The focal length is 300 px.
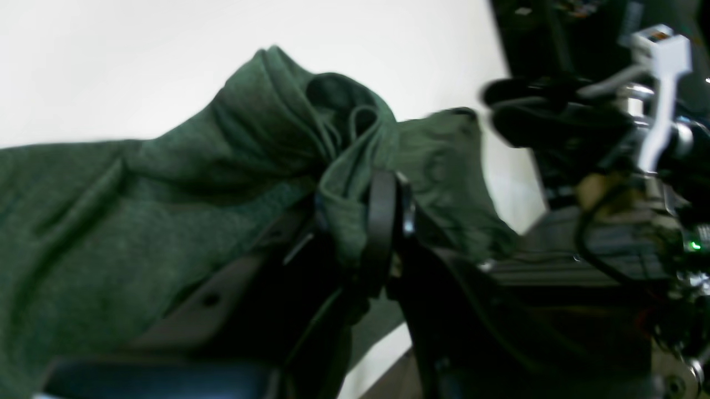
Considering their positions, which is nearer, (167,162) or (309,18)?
(167,162)

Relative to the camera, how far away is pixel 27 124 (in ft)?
0.41

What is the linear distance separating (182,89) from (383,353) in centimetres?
21.3

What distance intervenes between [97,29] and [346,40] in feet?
0.58

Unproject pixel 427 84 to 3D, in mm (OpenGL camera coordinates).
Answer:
(75, 134, -341)

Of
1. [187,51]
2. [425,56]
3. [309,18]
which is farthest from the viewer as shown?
[425,56]

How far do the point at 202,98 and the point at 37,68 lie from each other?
68mm

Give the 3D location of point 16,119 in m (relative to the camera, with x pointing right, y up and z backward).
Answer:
(-0.145, 0.035, -0.123)

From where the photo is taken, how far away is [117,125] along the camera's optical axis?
14.6 centimetres

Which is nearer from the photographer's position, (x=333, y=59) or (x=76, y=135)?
(x=76, y=135)

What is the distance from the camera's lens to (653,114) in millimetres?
247

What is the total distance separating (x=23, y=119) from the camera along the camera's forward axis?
12.4cm

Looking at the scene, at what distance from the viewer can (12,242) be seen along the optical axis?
0.354 ft

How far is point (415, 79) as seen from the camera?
0.33 meters

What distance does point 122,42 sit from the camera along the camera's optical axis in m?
0.15

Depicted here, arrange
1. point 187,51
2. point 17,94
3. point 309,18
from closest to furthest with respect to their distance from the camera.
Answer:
1. point 17,94
2. point 187,51
3. point 309,18

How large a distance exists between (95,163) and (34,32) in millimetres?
68

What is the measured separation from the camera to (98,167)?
130mm

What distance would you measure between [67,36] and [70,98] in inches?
1.27

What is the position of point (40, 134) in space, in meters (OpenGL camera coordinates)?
(-0.138, 0.029, -0.127)

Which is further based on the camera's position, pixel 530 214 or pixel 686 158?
pixel 530 214

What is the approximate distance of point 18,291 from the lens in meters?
0.11
